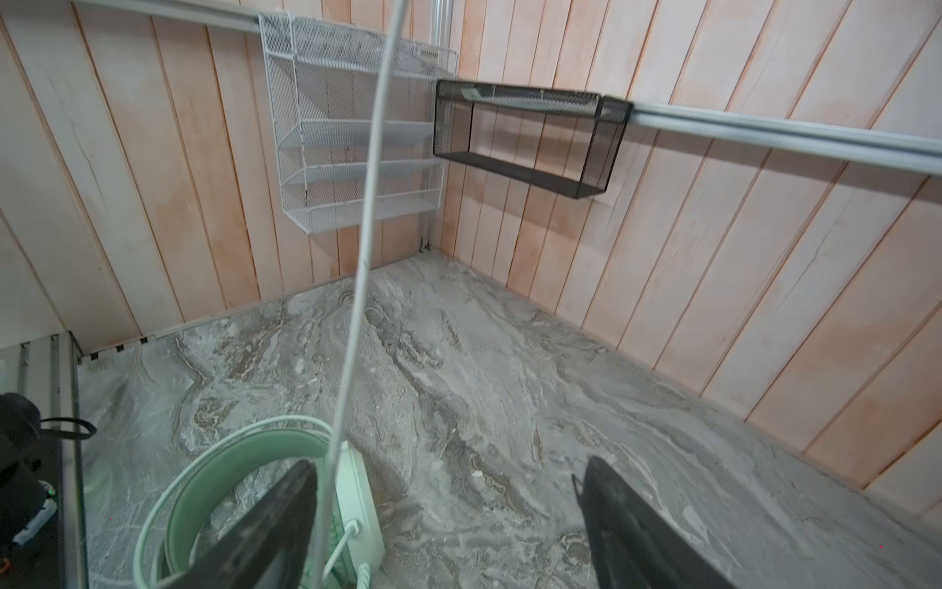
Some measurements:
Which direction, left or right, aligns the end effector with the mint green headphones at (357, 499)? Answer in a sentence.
From the hand's current position, the mint green headphones at (357, 499) is to the left.
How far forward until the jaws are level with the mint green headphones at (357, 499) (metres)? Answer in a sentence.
The approach-axis offset between the TCP and the mint green headphones at (357, 499) is 0.108 metres.
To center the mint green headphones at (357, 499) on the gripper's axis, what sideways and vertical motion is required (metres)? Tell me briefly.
You'd move 0.072 metres to the left and 0.181 metres down.
